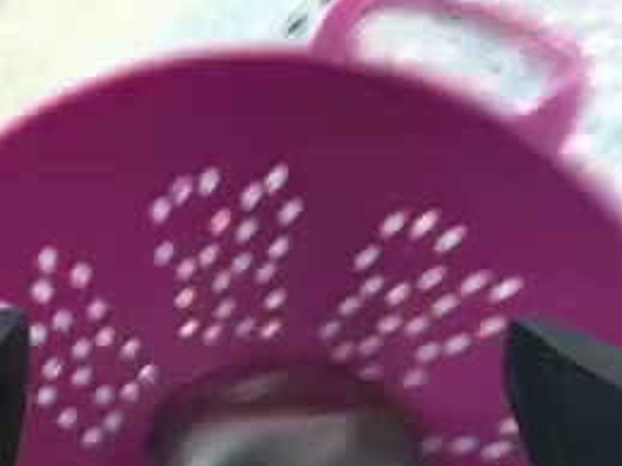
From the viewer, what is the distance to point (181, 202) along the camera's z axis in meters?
0.181

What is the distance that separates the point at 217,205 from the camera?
184 millimetres

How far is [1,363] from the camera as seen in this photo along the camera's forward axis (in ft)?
0.297

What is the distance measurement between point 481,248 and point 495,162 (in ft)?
0.068

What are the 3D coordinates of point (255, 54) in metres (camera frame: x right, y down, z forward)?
(-0.012, -0.037, 0.161)

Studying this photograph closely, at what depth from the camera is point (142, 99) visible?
0.538ft

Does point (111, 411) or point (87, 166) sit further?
point (111, 411)

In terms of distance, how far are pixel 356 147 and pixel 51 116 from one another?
0.065 meters

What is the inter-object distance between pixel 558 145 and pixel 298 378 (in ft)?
0.259

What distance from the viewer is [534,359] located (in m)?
0.105

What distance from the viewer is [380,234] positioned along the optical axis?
18.1 centimetres

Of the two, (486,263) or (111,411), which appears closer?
(486,263)

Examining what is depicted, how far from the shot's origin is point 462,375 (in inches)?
7.07

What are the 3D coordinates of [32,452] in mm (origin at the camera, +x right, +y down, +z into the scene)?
(-65, 51, 176)

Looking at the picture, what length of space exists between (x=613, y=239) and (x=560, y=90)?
30 mm

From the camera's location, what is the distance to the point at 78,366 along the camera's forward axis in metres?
0.183

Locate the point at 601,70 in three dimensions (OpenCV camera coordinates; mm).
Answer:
(84, -48, 241)

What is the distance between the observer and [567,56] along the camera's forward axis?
0.156 meters

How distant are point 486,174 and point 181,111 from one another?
0.214ft

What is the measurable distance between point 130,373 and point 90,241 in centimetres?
3.8

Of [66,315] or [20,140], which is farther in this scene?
[66,315]
